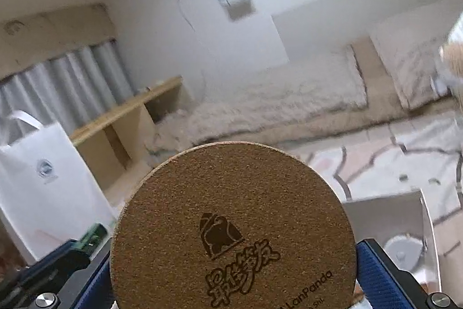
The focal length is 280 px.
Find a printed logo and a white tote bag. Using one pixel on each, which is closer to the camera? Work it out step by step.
Printed logo: pixel (221, 236), depth ≈ 9.4 cm
White tote bag: pixel (43, 191), depth ≈ 50.6 cm
Comparison: 9.4 < 50.6
Closer: printed logo
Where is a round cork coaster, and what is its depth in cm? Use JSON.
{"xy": [234, 254], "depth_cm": 9.2}
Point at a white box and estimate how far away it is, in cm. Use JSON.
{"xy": [381, 218], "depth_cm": 31.9}
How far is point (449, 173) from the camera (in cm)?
41.8
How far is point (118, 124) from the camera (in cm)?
119.7
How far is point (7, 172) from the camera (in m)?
0.440
